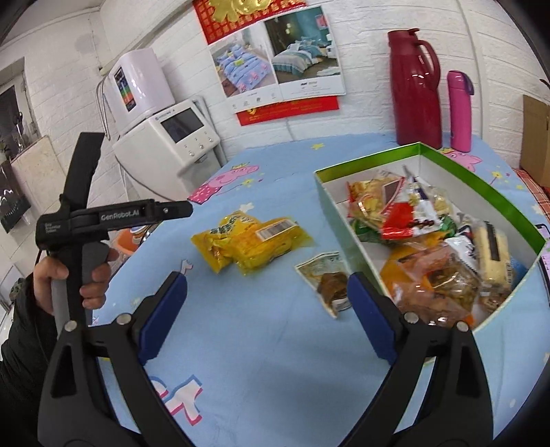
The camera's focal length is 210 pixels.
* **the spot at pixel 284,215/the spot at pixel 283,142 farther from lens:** The spot at pixel 283,142
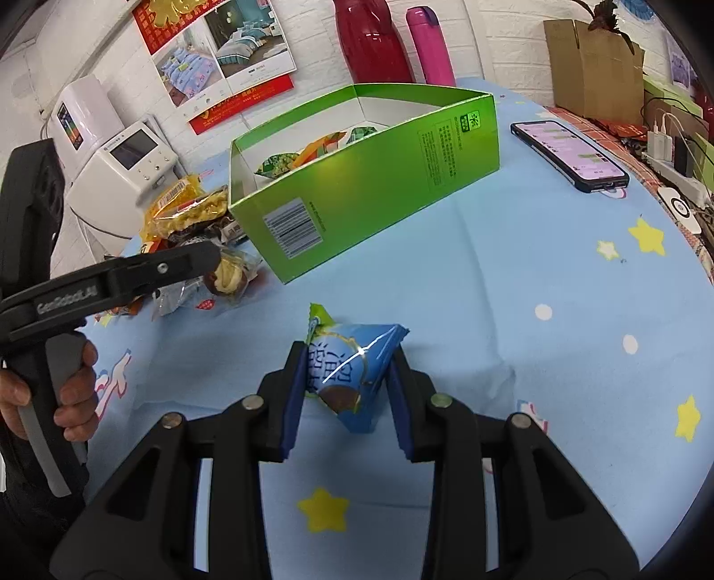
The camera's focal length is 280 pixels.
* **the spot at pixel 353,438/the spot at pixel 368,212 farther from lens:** The spot at pixel 368,212
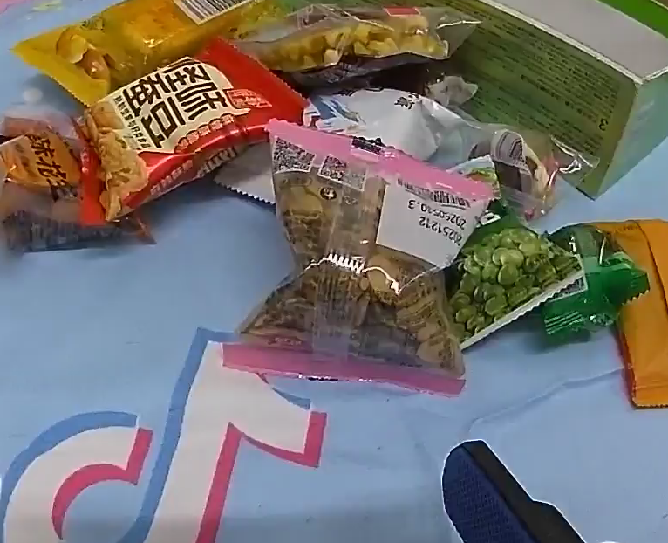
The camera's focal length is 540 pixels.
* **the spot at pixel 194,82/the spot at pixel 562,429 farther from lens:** The spot at pixel 194,82
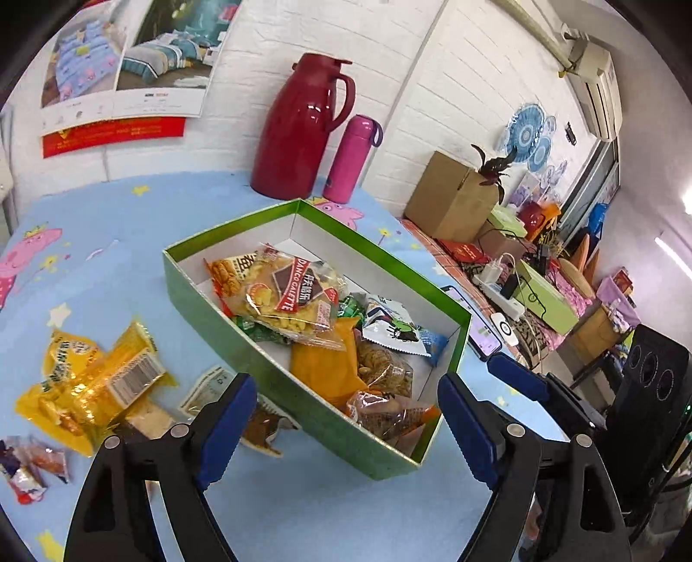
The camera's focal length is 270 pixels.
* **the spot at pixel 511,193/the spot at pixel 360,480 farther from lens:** The spot at pixel 511,193
